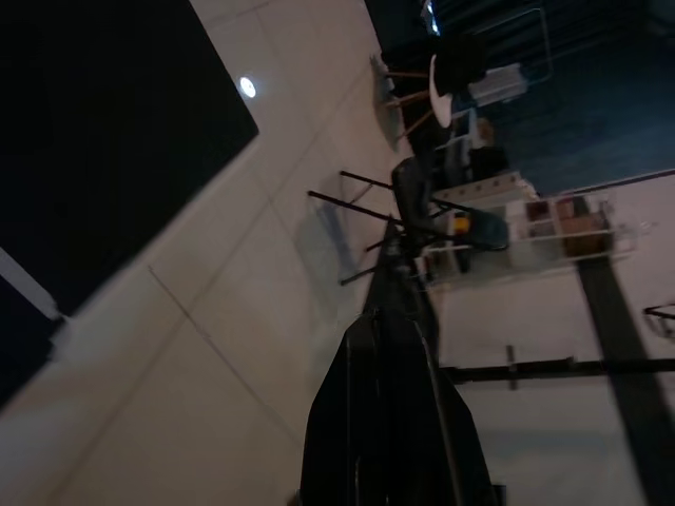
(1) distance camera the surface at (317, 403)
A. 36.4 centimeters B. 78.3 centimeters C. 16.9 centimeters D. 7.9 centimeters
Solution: D
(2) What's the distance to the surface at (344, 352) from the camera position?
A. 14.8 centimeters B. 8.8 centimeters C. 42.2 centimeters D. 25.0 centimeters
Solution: B
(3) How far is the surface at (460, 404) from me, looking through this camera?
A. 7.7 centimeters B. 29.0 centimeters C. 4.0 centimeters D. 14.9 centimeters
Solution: A
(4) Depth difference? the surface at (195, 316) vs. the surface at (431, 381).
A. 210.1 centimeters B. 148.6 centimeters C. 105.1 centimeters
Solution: C
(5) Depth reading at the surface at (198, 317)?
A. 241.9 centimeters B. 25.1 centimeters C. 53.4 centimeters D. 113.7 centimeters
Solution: D
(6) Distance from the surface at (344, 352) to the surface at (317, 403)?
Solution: 1.3 centimeters
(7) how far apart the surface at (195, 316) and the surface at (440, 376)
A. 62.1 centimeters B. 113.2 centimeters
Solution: B
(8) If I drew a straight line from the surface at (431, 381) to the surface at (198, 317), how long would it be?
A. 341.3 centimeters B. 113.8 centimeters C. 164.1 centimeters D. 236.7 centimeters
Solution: B
